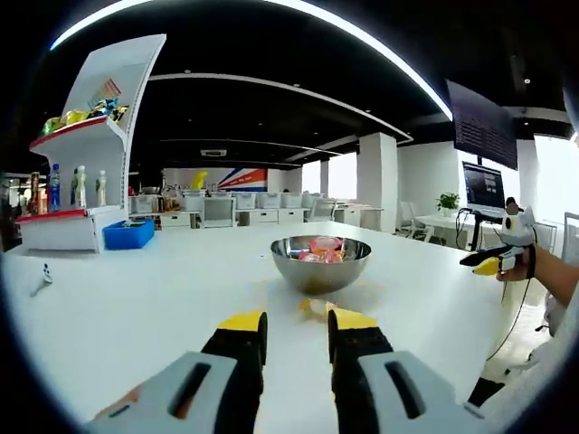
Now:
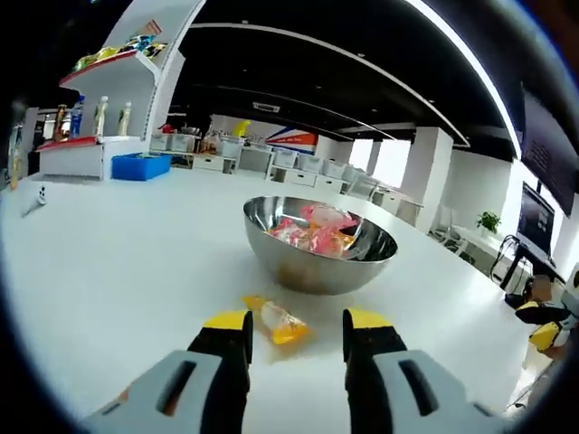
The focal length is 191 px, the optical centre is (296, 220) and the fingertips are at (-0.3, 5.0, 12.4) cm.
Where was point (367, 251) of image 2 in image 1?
[355, 256]
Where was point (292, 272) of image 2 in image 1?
[318, 279]
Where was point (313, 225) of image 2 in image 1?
[319, 250]
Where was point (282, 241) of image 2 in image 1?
[309, 262]
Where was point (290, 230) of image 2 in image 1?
[310, 255]
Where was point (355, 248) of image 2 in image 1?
[345, 256]
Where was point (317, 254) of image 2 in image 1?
[331, 263]
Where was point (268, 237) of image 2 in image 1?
[296, 262]
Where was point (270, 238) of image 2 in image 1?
[299, 262]
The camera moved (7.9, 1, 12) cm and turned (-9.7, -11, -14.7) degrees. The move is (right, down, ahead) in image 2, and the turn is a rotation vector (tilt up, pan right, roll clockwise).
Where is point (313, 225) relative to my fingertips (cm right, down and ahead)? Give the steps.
Match in image 1: (319, 250)
Lens distortion: small
Without the rotation = (319, 250) rotated by (9.7, 11, 14.7) degrees = (352, 228)
Disparity in x = 352 - 313 = 39 px
Pixels from centre = 352 - 296 = 56 px
Depth = (focal length · move right - pixels from centre · move ahead) / disparity = (191 · 7.9 - 56 · 12) / 39 = (1508.9 - 672) / 39 = 836.9 / 39 = 21.5 cm
Right of the camera = (x - centre x) · depth / focal length = (313 - 296) · 21.5 / 191 = 1.9 cm
Down from the camera = (y - centre y) · depth / focal length = (225 - 220) · 21.5 / 191 = 0.6 cm
From the fingertips = (right, down, depth) - fingertips = (1.9, 0.6, 21.5) - (-0.3, 5.0, 12.4) = (2.2, -4.4, 9.1) cm
If I closed now, would that point be between the fingertips? no
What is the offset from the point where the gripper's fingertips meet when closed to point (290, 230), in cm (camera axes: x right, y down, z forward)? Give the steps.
Match in image 1: (310, 255)
Lens distortion: small
Without the rotation = (310, 255) rotated by (9.7, 11, 14.7) degrees = (341, 230)
Disparity in x = 341 - 290 = 51 px
Pixels from centre = 341 - 296 = 45 px
Depth = (focal length · move right - pixels from centre · move ahead) / disparity = (191 · 7.9 - 45 · 12) / 51 = (1508.9 - 540) / 51 = 968.9 / 51 = 19.0 cm
Right of the camera = (x - centre x) · depth / focal length = (290 - 296) · 19.0 / 191 = -0.6 cm
Down from the camera = (y - centre y) · depth / focal length = (230 - 220) · 19.0 / 191 = 1.0 cm
From the fingertips = (right, down, depth) - fingertips = (-0.6, 1.0, 19.0) - (-0.3, 5.0, 12.4) = (-0.3, -4.0, 6.6) cm
If I closed now, would that point be between the fingertips? no
